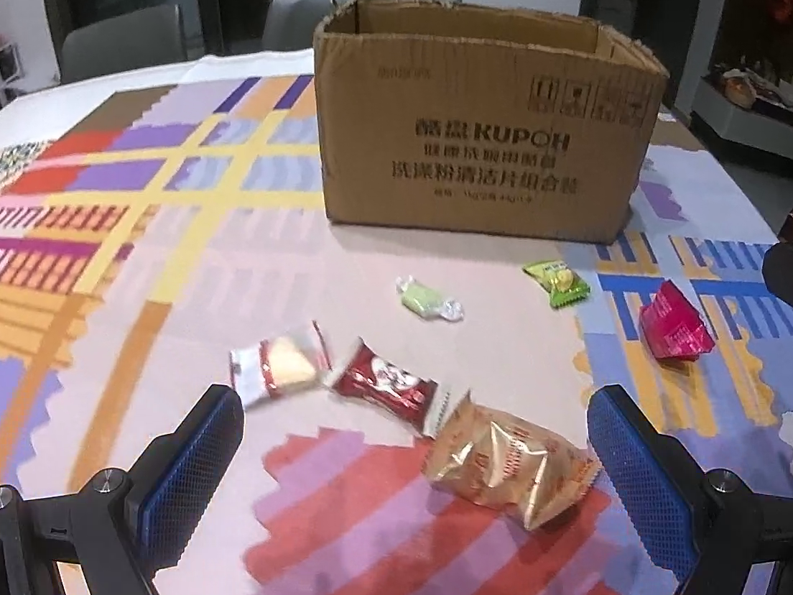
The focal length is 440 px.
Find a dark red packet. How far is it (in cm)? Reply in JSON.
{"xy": [385, 381], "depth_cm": 22.5}
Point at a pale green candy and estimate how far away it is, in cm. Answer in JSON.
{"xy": [427, 297], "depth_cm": 28.1}
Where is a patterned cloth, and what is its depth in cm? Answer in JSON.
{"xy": [60, 237], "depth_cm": 33.1}
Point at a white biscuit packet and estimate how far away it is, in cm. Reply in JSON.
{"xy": [280, 366], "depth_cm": 23.8}
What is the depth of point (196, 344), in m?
0.256
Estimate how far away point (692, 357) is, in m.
0.253
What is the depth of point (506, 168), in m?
0.294
